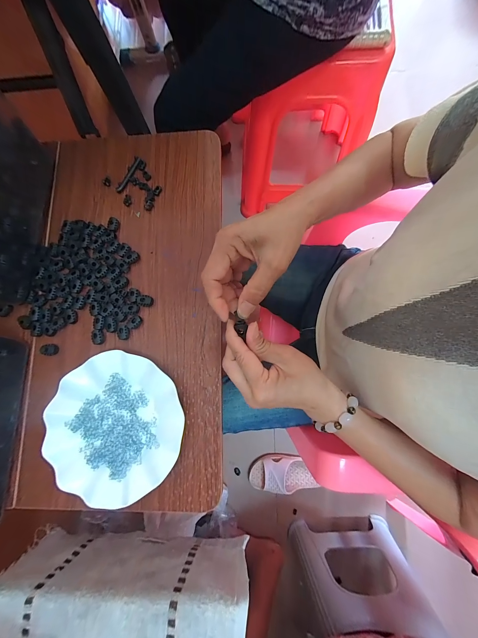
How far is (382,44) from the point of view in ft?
1.536

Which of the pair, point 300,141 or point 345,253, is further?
point 300,141

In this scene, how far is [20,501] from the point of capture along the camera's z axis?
0.324m

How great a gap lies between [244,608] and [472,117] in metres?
0.573

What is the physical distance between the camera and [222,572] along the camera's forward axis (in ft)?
1.174

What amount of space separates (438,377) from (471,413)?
0.029 metres

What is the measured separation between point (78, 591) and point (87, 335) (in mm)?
351

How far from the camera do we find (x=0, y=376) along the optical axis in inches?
12.56

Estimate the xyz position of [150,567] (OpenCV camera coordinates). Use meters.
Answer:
(-0.138, 0.386, 0.372)

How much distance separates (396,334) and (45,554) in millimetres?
624

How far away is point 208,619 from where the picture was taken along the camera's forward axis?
0.311 meters

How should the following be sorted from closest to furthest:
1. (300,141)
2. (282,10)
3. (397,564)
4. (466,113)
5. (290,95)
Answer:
(466,113) → (282,10) → (290,95) → (397,564) → (300,141)

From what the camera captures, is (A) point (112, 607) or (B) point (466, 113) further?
(A) point (112, 607)

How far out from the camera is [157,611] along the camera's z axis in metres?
0.313

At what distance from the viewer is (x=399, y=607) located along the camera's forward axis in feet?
1.603

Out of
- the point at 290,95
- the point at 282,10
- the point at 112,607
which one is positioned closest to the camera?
the point at 112,607

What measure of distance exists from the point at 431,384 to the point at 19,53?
1.199 metres

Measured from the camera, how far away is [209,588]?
33.1 cm

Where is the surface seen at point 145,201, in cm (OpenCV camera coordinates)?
(-15.0, -18.9, 38.3)

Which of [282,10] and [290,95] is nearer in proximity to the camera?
[282,10]

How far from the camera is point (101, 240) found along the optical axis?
37.3 centimetres

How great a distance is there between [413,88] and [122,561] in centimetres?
182.8

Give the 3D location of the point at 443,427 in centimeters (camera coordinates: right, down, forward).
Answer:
(15.9, 8.4, 18.6)
